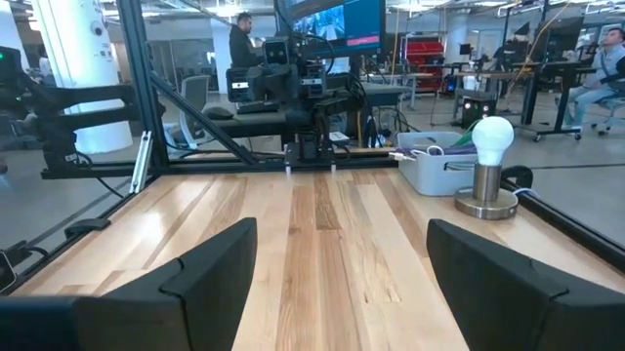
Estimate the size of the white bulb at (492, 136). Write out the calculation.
Real size: about 7.7 cm
Endpoints: (492, 116), (492, 165)
Apparent size = 165 - 116 = 49 px
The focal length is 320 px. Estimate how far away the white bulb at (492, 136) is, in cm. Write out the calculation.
Distance = focal length * real size / apparent size = 320 * 7.7 / 49 = 50.3 cm
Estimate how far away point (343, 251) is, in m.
0.434
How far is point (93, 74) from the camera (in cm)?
331.4
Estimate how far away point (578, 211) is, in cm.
240.7
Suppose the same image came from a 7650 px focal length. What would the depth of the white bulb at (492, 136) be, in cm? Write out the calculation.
Distance = focal length * real size / apparent size = 7650 * 7.7 / 49 = 1202.1 cm
